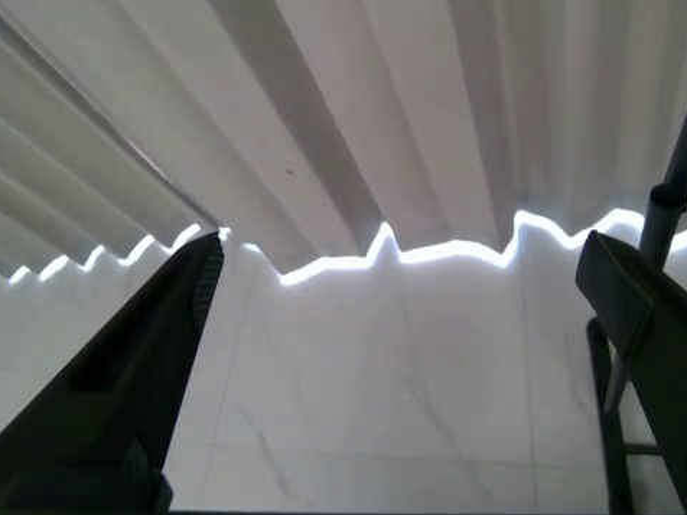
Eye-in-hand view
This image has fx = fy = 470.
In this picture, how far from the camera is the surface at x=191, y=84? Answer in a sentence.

From the viewpoint of this photo, the surface at x=191, y=84 is 870 millimeters away.

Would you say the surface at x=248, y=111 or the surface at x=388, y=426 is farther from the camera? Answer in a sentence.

Given the surface at x=248, y=111 and the surface at x=388, y=426, the farther one from the lens is the surface at x=388, y=426.

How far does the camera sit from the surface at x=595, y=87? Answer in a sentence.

The estimated depth of the surface at x=595, y=87 from the camera is 821 millimeters.

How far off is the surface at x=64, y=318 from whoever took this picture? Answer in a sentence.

The depth of the surface at x=64, y=318 is 1562 millimeters.

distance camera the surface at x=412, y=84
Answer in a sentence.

In this image, the depth of the surface at x=412, y=84 is roughly 829 millimeters.

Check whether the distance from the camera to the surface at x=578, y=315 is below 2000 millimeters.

yes

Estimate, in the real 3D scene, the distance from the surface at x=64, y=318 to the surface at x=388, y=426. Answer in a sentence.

The 3D distance between the surface at x=64, y=318 and the surface at x=388, y=426 comes to 1143 millimeters.

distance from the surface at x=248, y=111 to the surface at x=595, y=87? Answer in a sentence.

The 3D distance between the surface at x=248, y=111 and the surface at x=595, y=87 comes to 639 millimeters.

